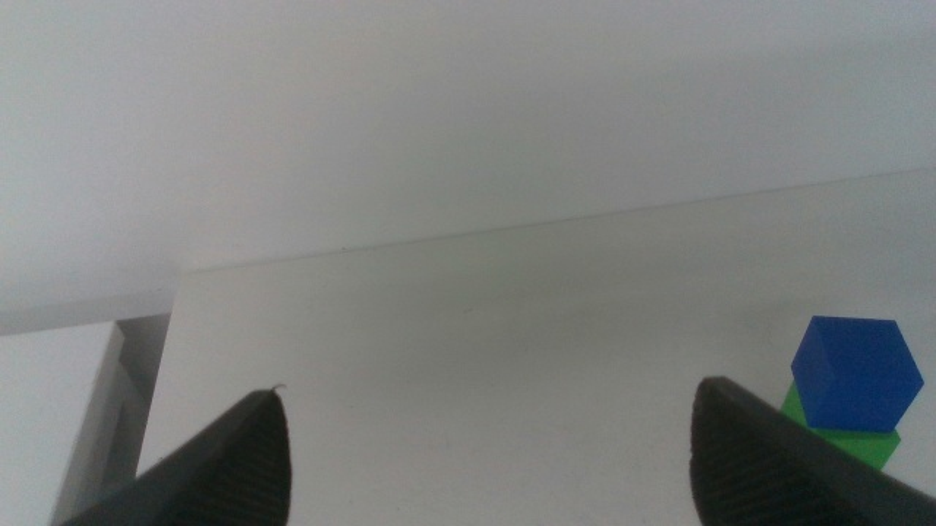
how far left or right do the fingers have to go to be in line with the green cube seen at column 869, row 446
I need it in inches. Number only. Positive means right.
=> 10
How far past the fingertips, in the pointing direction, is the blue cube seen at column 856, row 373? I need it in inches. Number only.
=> 9
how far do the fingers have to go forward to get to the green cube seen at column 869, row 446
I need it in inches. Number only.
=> 10
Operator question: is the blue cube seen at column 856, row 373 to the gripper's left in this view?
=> No
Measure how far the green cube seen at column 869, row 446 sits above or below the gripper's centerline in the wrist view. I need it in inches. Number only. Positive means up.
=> -7
